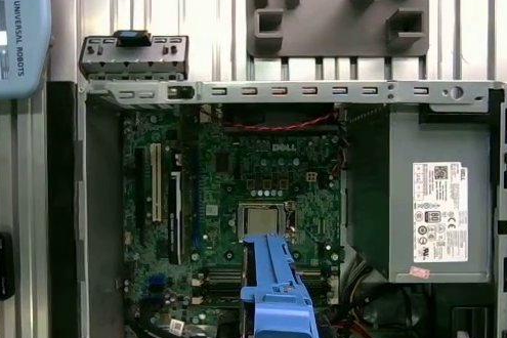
How much length does the white sticker at (439, 181) have? In inches, please. Answer in a sentence.
Answer:
It measures roughly 3.0 inches.
Width of the white sticker at (439, 181) please. In inches, please. Answer in a sentence.
Answer:
It's about 1.7 inches across.
Find the depth of the white sticker at (439, 181). In inches, please. Tell me briefly.
Answer:
Close to 12.2 inches.
